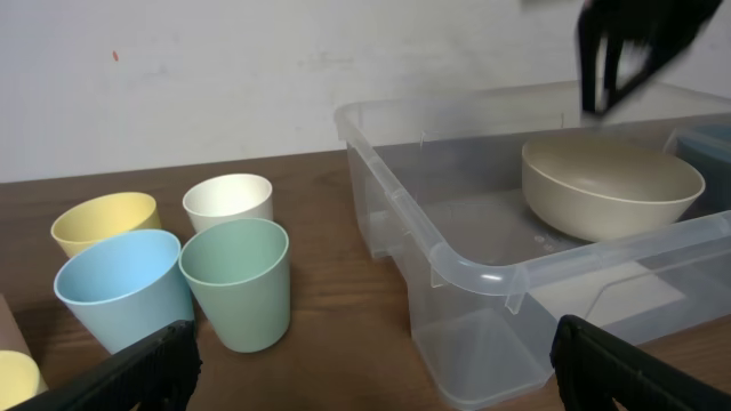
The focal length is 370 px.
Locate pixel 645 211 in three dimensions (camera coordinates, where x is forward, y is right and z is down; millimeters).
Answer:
(325, 246, 5)

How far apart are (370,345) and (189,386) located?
218 millimetres

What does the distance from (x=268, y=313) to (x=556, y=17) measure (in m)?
0.59

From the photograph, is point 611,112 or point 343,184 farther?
point 343,184

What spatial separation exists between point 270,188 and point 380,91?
308 millimetres

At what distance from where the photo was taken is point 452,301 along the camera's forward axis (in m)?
0.19

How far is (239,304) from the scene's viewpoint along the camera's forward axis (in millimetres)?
249

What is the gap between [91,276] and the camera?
269 mm

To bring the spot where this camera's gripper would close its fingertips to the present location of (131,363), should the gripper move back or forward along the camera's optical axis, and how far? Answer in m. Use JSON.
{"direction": "back", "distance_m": 0.025}

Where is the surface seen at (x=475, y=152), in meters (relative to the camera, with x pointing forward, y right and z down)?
(0.435, 0.126, -0.064)

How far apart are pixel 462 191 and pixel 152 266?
0.34 m

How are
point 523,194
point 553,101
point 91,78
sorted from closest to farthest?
point 553,101, point 523,194, point 91,78

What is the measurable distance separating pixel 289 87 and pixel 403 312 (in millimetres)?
385

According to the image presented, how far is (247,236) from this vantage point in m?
0.30

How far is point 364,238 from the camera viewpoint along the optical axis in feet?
1.33

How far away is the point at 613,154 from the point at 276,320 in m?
0.41

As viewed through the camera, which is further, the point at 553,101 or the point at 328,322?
the point at 553,101

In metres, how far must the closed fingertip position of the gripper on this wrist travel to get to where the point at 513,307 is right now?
0.11

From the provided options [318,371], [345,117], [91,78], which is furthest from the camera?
[91,78]

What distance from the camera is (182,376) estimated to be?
3.43 inches

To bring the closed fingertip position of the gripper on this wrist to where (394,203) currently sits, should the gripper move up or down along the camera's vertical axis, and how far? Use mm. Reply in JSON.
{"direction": "up", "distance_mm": 35}

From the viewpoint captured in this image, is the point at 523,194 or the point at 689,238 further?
the point at 523,194

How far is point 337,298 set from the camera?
33.7 centimetres

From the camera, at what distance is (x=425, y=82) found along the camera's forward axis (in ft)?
1.91

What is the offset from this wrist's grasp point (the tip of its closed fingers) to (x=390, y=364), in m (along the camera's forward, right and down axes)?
(0.183, 0.018, 0.085)

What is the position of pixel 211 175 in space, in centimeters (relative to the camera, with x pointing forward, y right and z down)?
(55.8, -23.5, -4.7)

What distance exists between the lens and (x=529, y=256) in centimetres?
37.4
